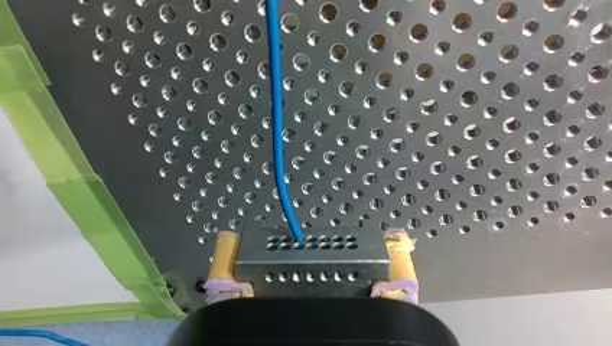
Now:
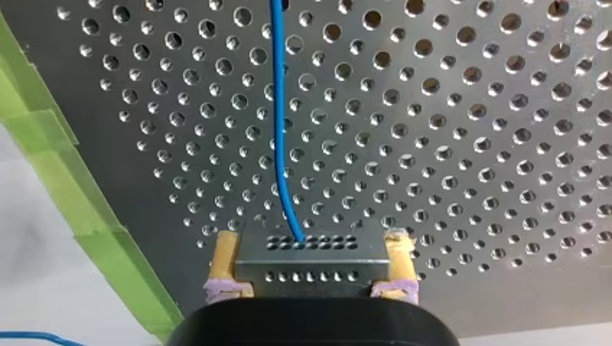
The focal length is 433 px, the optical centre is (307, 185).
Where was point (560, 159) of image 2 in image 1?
[549, 117]
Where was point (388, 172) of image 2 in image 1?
[372, 125]
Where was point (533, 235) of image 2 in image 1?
[516, 197]
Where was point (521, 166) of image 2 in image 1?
[509, 124]
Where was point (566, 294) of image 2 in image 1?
[546, 260]
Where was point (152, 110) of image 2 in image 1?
[125, 48]
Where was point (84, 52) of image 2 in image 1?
out of view
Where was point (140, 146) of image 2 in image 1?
[114, 88]
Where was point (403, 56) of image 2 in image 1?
out of view
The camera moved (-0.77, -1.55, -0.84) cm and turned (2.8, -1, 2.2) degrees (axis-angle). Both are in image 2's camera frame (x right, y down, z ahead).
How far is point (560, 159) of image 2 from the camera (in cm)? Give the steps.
In image 1: (549, 117)
Lens distortion: small
Without the rotation = (549, 117) rotated by (-2.8, 1, -2.2) degrees = (555, 129)
Parallax in y = 129 - 159 = -30 px
Pixels from centre = 129 - 185 = -56 px
Depth = (focal length * move down - pixels from centre * move ahead) / parallax = (433 * (-1.55) - (-56) * (-0.84)) / (-30) = (-671.15 - 47.04) / (-30) = -718.19 / (-30) = 23.9 cm
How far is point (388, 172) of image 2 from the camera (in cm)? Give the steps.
In image 1: (372, 125)
Lens distortion: small
Without the rotation = (372, 125) rotated by (-2.8, 1, -2.2) degrees = (377, 144)
Parallax in y = 144 - 172 = -28 px
Pixels from centre = 144 - 185 = -41 px
Depth = (focal length * move down - pixels from centre * move ahead) / parallax = (433 * (-1.55) - (-41) * (-0.84)) / (-28) = (-671.15 - 34.44) / (-28) = -705.59 / (-28) = 25.2 cm
